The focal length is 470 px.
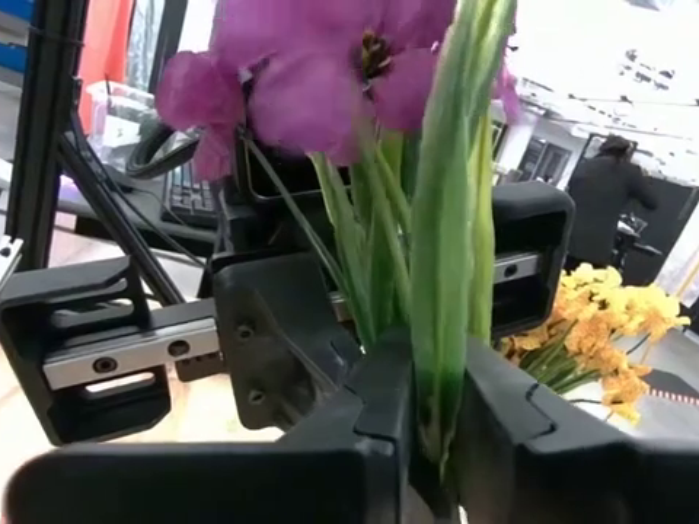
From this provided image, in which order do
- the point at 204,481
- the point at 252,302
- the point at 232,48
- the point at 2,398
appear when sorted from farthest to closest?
the point at 2,398 → the point at 252,302 → the point at 232,48 → the point at 204,481

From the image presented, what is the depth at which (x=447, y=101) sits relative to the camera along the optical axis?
3.15 inches

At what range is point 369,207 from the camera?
11.4cm

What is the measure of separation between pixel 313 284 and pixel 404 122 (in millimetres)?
56

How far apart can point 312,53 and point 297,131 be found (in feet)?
0.060

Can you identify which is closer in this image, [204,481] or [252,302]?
[204,481]

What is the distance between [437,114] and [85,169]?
1.806 feet

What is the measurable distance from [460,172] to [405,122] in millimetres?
28

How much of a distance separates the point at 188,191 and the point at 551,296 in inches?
38.86

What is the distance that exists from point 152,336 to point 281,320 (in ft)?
0.160

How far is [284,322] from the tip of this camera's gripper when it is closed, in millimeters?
44

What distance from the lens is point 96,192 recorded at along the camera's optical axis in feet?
1.788

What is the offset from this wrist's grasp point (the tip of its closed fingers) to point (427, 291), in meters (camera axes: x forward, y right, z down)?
(-0.022, -0.004, -0.013)

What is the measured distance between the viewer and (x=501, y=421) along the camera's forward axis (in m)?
0.065

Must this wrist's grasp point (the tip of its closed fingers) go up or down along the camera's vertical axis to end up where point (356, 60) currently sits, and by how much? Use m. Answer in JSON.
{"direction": "up", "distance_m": 0.065}

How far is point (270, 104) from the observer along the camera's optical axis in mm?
117

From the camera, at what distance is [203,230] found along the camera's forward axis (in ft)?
3.168

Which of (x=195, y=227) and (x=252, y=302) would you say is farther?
(x=195, y=227)

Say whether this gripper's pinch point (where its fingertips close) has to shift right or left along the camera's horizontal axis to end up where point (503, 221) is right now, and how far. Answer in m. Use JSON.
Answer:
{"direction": "right", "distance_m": 0.040}

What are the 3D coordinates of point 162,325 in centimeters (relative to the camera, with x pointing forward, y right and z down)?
(15.8, -6.1, 2.1)

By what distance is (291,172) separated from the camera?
0.524 feet

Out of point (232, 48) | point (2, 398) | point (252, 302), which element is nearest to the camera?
point (232, 48)

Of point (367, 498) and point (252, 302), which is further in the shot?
point (252, 302)

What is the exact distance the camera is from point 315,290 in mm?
139

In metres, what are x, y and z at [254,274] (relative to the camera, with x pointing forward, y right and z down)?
(0.139, -0.027, 0.004)

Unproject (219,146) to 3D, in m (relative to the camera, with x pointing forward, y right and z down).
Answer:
(0.142, -0.038, -0.034)

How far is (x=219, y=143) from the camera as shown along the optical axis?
0.460 feet
